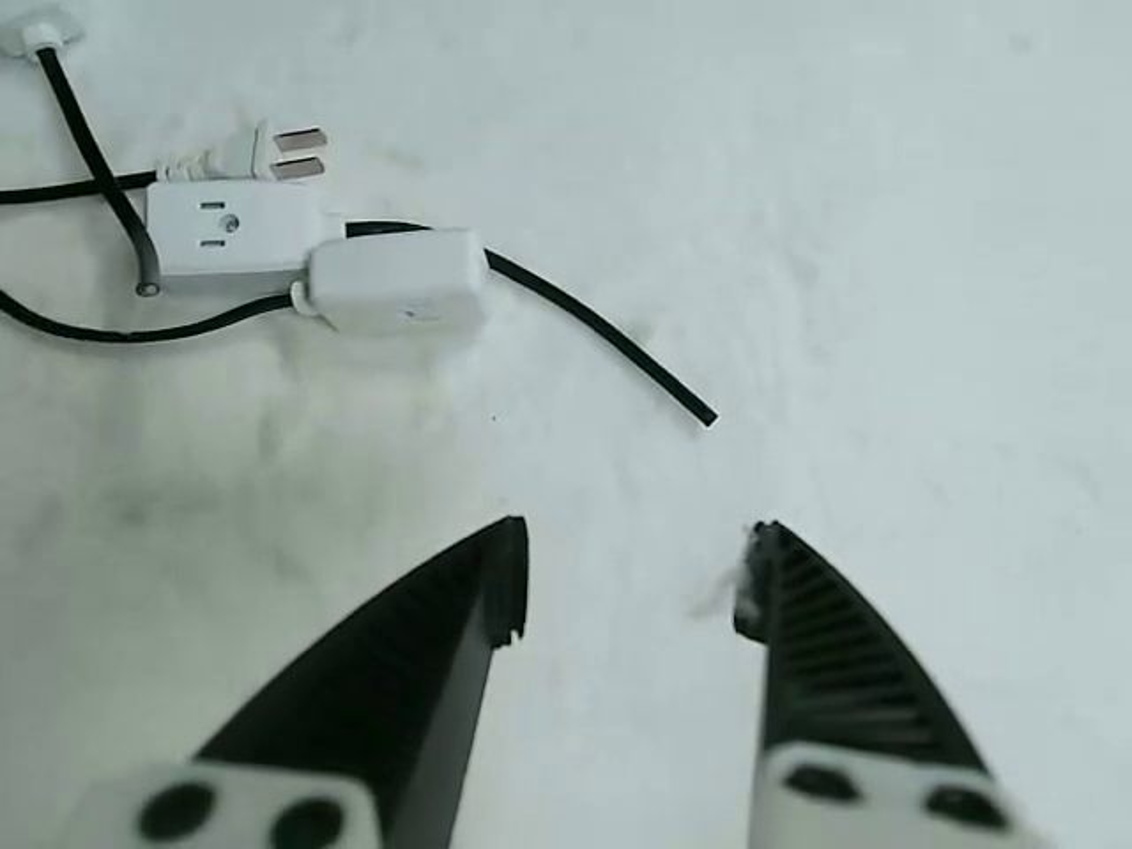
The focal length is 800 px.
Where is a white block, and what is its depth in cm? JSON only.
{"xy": [398, 285], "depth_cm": 21.9}
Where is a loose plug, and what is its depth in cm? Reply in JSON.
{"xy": [267, 149], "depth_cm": 23.3}
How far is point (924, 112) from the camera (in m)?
0.262
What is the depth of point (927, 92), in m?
0.264
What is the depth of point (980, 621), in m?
0.233
